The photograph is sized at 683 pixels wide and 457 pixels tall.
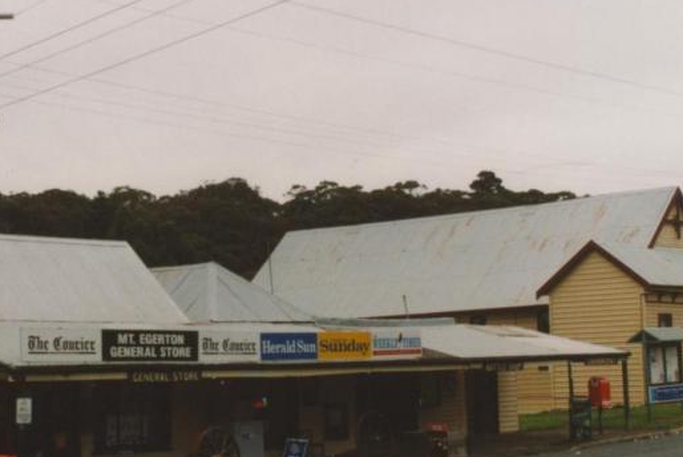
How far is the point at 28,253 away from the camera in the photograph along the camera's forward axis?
1251 inches

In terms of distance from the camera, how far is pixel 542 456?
30.9 meters

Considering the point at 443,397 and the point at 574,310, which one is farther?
the point at 574,310

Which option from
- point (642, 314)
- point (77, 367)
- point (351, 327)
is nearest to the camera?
point (77, 367)

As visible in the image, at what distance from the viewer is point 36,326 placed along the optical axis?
1021 inches

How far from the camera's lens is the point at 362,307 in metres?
53.9

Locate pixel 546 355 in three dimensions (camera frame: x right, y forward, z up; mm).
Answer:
(5216, 34393, -3227)

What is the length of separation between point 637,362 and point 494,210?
10.6 metres

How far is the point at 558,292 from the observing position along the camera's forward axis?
4842cm

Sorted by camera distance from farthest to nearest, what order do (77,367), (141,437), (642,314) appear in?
(642,314), (141,437), (77,367)

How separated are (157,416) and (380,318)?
23.7 m

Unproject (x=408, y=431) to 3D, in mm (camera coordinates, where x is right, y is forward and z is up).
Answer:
(1613, 32705, -4956)

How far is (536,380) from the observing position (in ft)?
157

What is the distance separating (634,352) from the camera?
4634 cm

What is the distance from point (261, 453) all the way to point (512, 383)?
1201 cm

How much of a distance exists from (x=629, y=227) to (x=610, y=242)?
1.57m

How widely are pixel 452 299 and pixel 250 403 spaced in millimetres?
20749

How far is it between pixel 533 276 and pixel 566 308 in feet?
6.68

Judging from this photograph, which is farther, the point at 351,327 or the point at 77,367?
the point at 351,327

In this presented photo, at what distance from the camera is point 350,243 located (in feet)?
193

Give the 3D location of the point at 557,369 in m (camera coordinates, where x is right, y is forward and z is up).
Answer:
(7.56, 47.46, -4.96)

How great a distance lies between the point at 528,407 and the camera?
47.4 m

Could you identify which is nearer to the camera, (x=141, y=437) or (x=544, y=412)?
(x=141, y=437)
